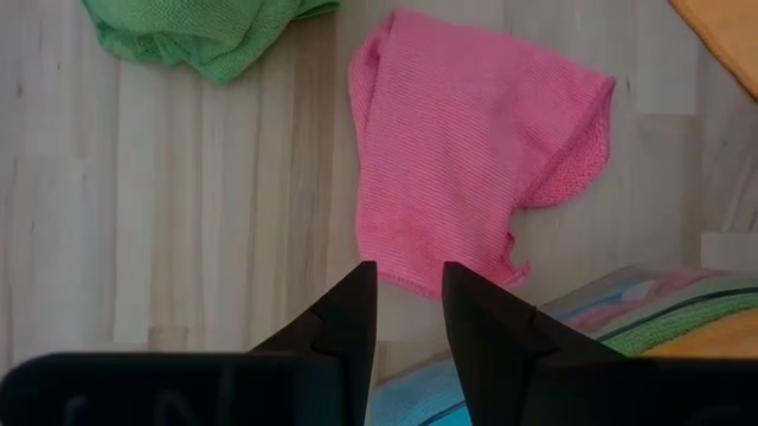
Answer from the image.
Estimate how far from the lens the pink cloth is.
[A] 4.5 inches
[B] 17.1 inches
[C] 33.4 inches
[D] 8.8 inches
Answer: D
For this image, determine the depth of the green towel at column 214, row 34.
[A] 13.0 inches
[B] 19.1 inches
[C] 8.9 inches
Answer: C
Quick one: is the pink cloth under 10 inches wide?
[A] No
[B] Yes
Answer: B
